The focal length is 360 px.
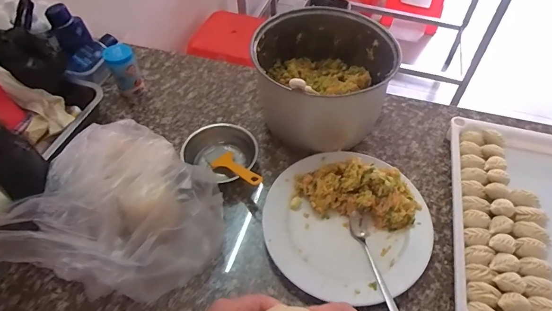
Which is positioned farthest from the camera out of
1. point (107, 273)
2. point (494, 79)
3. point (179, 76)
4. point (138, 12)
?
point (494, 79)

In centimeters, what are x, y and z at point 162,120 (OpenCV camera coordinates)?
(-21.0, -6.4, 69.4)

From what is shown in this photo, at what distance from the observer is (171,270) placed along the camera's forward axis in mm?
476

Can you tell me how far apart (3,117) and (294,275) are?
1.676ft

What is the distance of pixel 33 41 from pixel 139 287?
0.451 m

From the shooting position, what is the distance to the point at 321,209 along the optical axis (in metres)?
0.534

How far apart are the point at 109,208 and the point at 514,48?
2.477 meters

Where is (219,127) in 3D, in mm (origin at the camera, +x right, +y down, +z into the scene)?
(-96, -48, 630)

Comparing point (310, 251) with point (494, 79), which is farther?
point (494, 79)

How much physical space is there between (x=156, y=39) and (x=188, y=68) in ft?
2.014

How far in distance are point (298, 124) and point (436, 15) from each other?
1.837m

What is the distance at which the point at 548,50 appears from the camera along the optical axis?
6.846 ft

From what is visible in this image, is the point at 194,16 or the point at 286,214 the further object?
the point at 194,16

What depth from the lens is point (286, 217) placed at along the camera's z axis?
1.761 feet

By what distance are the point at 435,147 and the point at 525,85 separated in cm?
173.7

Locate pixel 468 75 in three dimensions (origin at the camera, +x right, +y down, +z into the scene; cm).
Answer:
(84.4, -34.7, 149.9)

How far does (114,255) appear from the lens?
470 millimetres

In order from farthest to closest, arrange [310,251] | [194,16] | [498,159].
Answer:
1. [194,16]
2. [498,159]
3. [310,251]

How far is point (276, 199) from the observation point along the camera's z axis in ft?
1.800

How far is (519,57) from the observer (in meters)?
2.081

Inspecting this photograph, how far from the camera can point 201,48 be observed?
1.354m

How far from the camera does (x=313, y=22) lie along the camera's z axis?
652mm

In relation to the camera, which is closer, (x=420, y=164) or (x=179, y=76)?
(x=420, y=164)
